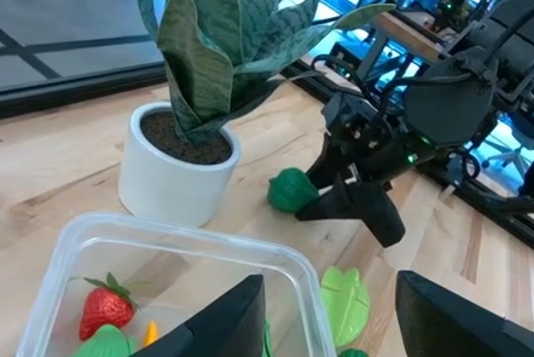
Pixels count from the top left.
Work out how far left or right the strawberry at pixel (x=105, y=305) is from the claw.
Left 127 millimetres.
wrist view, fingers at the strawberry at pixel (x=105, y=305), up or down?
Down.
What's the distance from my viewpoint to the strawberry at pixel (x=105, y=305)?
243 millimetres.
